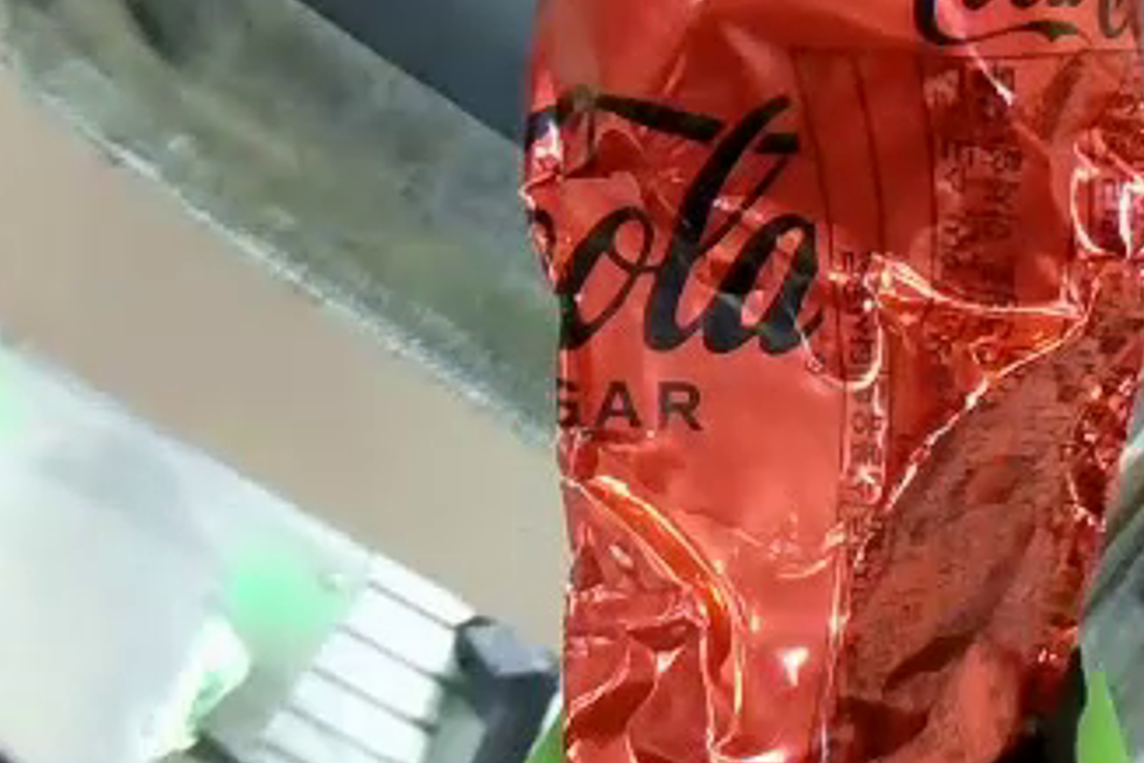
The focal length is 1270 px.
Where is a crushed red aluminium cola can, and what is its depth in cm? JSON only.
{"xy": [844, 397], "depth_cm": 9.8}
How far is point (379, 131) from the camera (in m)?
0.320
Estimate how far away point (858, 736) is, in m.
0.107
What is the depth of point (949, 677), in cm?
11.1
